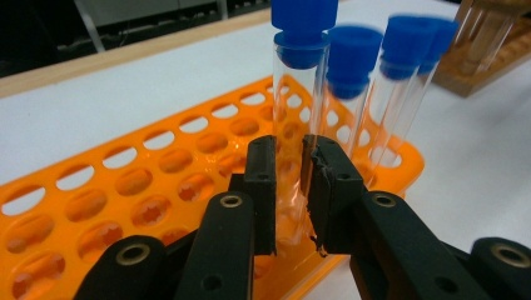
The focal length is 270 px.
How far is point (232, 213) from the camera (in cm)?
6.7
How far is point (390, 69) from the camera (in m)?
0.099
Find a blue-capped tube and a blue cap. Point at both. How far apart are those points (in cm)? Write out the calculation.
Blue-capped tube: pixel (303, 20), depth ≈ 5.6 cm
Blue cap: pixel (355, 40), depth ≈ 6.7 cm
Gap in the image plane ≈ 1.4 cm
Depth gap = 6.7 - 5.6 = 1.1 cm
Total distance = √(gap in the image plane² + depth gap²) = √(1.4² + 1.1²) = 1.8 cm
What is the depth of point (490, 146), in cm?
22.2
